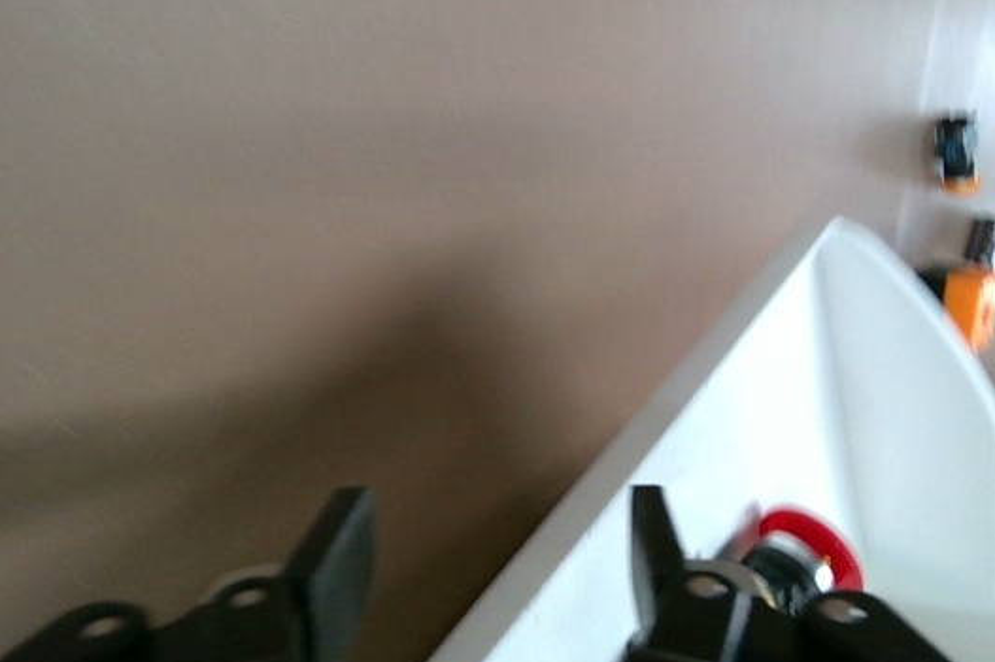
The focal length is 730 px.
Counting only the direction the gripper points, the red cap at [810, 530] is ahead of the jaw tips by 14.5 cm.
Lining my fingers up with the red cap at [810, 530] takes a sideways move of 12.4 cm right.
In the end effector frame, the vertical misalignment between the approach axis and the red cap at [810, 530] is 7.4 cm down.
